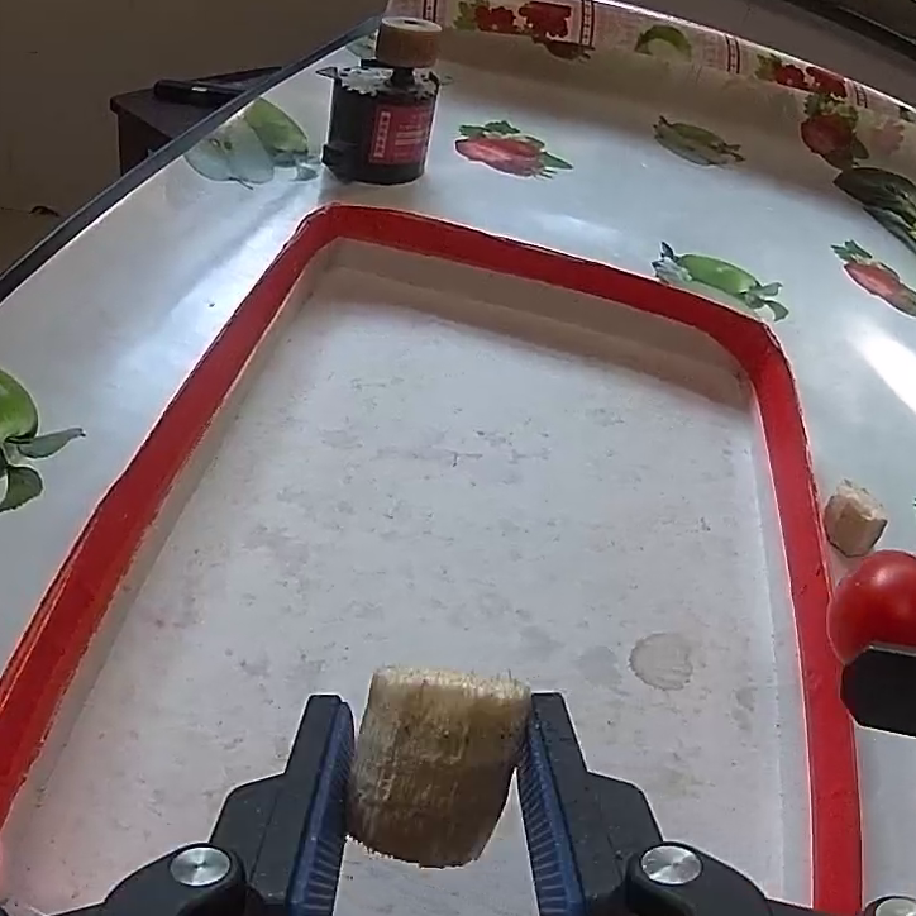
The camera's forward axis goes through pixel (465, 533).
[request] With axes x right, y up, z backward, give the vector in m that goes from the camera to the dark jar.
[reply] (-0.026, 0.213, -0.371)
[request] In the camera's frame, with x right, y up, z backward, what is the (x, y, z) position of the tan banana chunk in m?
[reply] (0.000, -0.035, -0.102)
